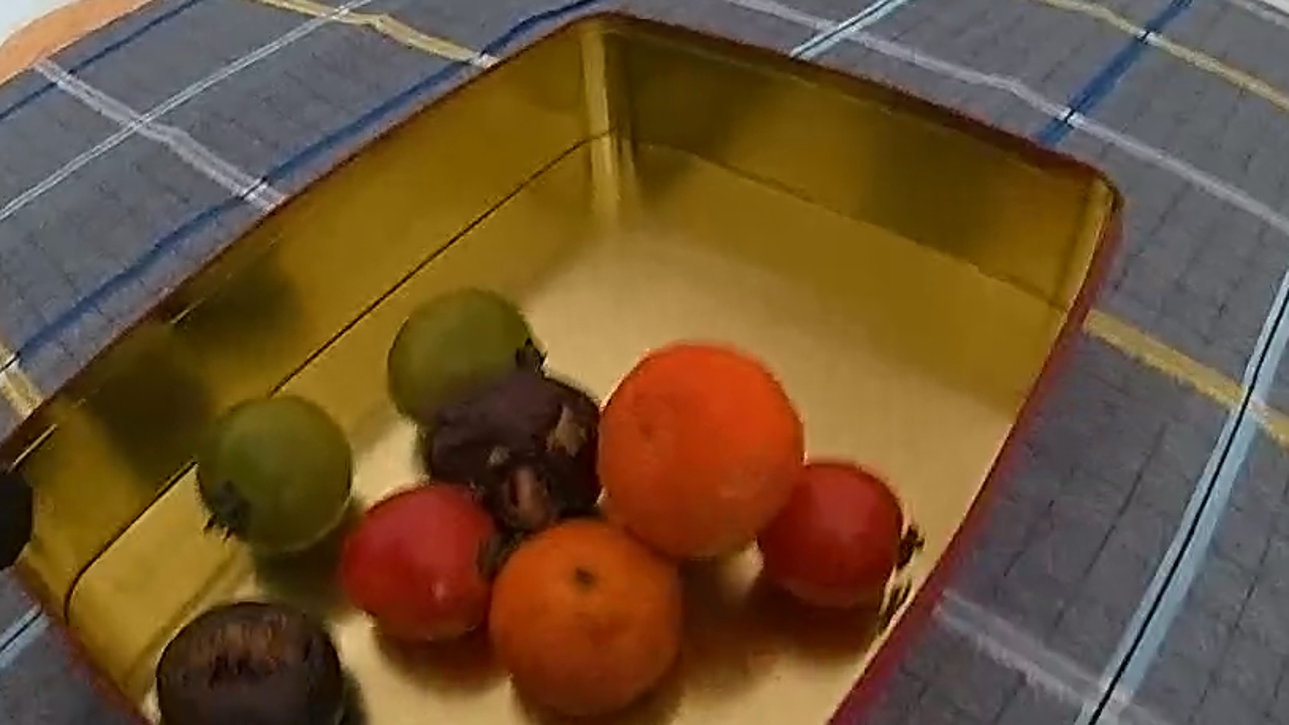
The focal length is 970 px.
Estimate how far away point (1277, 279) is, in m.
0.266
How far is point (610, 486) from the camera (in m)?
0.185
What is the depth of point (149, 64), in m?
0.406
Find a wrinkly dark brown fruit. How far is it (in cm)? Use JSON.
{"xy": [254, 683], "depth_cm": 17.2}
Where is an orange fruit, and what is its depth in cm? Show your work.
Pixel: (702, 432)
Opposite edges: (639, 537), (756, 362)
Span in pixels = √((756 - 639)² + (537 - 362)²) = 211 px
Actual span ≈ 3.9 cm
Distance = focal length × actual span / span in pixels = 970 × 3.9 / 211 = 17.9 cm
